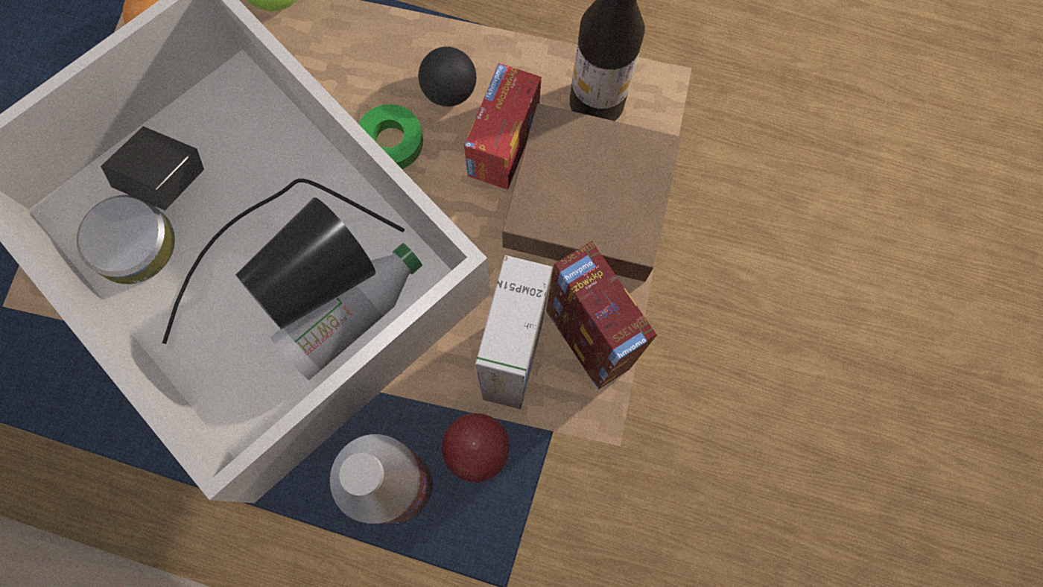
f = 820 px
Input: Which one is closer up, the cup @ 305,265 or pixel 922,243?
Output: cup @ 305,265
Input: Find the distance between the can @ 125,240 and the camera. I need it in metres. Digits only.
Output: 0.799
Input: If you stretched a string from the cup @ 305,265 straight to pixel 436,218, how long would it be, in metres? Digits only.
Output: 0.119
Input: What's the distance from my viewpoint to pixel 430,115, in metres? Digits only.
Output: 0.881
